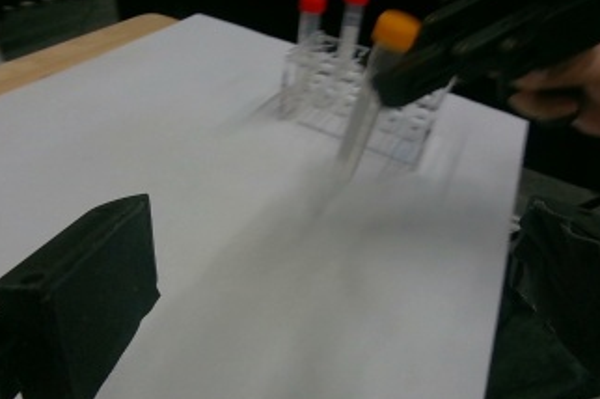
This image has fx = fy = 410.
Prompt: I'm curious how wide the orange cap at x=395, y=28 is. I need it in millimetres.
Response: 20 millimetres

